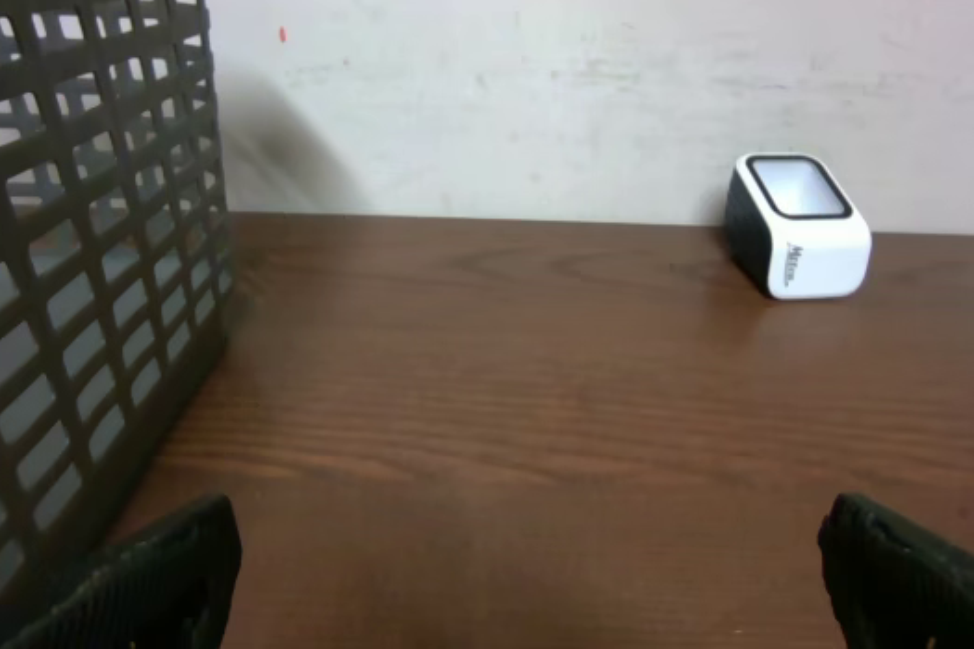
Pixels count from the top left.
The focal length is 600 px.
Does a 2.7 inches opening suffice to grasp the scanner at (798, 230) across its width?
No

The scanner at (798, 230) is how far from the camera? Round it. Say it as you would aloud.
Eighteen inches

